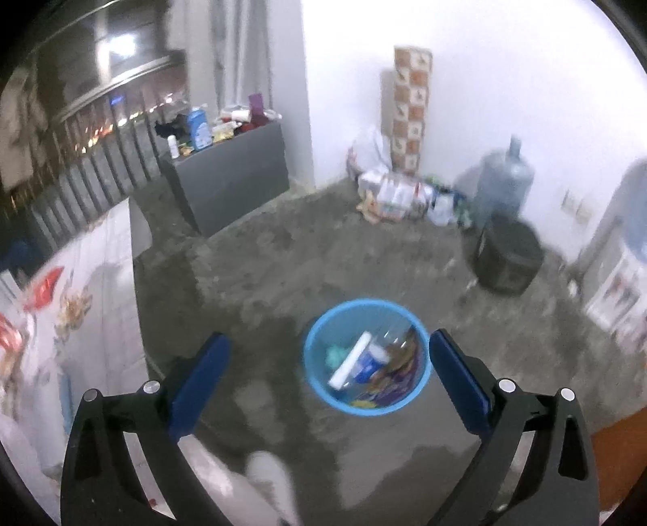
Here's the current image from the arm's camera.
**So how far away from us is the purple snack wrapper at (400, 382) in this picture?**
45.8 cm

**What's the camera depth reading for the blue wastebasket at (309, 356)?**
46.0 cm

**Can you tell how far the spot at pixel (309, 391) is from the camera?**
60.6 cm

